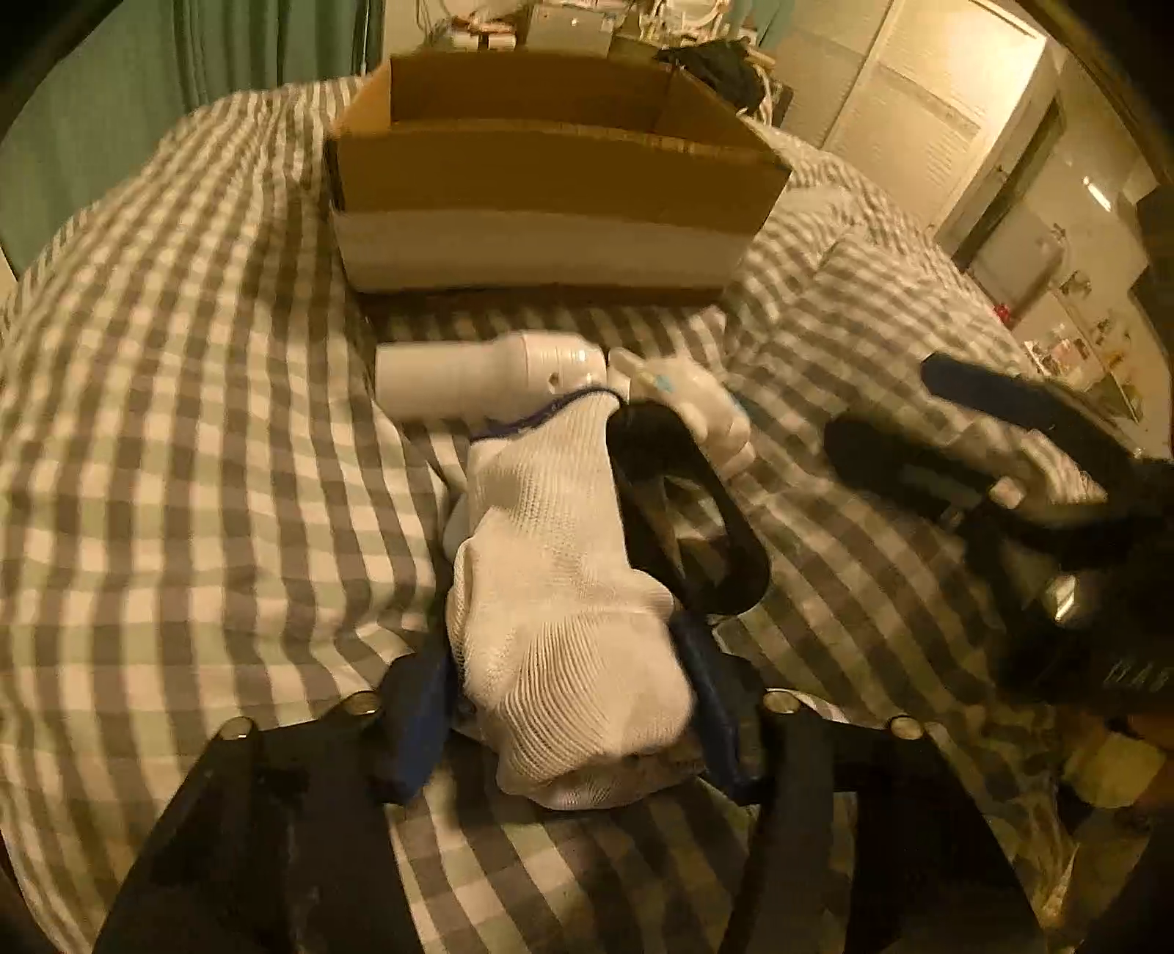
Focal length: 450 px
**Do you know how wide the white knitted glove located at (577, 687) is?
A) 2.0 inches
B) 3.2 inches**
A)

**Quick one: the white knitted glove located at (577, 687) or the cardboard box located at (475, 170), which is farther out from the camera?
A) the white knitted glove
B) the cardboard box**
B)

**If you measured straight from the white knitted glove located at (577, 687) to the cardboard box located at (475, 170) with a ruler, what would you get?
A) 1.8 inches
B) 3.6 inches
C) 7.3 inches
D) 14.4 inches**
C)

